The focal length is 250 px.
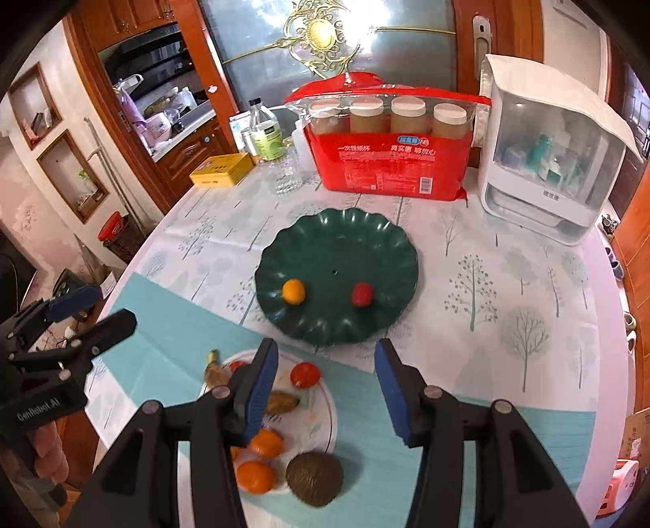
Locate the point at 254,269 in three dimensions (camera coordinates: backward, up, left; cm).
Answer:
(-41.6, 1.7, 12.3)

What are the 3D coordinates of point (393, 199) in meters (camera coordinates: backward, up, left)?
(-0.452, 0.156, -0.130)

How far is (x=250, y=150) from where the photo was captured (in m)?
0.604

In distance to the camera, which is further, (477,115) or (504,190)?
(477,115)

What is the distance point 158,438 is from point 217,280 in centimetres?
40.1

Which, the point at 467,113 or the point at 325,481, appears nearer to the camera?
the point at 325,481

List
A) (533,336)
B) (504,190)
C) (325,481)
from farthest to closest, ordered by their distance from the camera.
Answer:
(504,190) → (533,336) → (325,481)

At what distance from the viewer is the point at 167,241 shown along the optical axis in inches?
20.98

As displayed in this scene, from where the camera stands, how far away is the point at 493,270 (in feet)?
1.067

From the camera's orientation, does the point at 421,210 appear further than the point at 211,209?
No

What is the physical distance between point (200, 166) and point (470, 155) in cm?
75.5

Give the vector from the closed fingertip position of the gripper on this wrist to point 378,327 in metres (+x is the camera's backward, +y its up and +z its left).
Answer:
(-0.164, -0.022, -0.062)

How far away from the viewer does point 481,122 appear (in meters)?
0.350

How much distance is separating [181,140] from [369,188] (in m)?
1.399

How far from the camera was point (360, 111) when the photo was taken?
319mm

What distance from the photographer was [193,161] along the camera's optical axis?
1.327 m

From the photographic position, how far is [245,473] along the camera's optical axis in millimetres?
208

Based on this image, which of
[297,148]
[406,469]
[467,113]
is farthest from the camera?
[297,148]

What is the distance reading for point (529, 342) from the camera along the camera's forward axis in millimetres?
252

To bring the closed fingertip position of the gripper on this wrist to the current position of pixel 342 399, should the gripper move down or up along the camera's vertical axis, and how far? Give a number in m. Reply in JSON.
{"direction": "down", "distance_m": 0.109}

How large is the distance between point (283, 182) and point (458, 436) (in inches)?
21.03

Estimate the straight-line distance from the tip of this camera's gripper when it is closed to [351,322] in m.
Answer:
0.196

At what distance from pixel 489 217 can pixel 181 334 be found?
0.595 metres

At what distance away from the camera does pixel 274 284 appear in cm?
37.2

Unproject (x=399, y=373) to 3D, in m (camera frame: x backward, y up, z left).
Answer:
(-0.089, -0.037, -0.029)

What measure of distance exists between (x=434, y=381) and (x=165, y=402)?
1.310 ft

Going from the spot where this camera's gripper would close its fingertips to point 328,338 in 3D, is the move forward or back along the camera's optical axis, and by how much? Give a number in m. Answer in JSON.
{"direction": "forward", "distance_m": 0.175}
